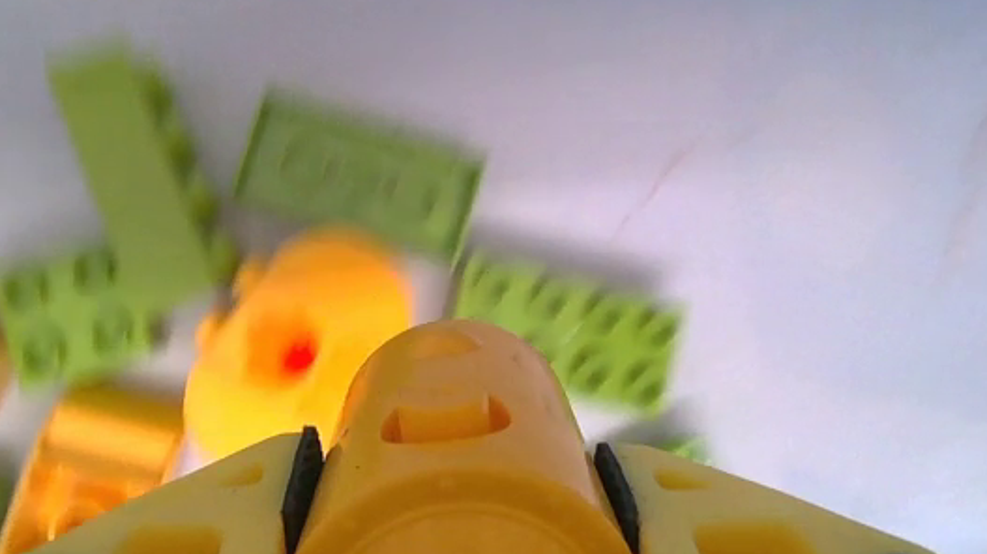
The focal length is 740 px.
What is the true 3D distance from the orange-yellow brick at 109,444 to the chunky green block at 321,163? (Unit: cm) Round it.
I'd say 9 cm.
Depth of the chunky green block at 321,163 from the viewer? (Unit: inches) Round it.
8 in from the camera.
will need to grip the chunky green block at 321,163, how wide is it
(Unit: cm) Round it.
About 3 cm across.
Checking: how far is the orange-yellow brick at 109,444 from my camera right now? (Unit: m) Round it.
That's 0.18 m.
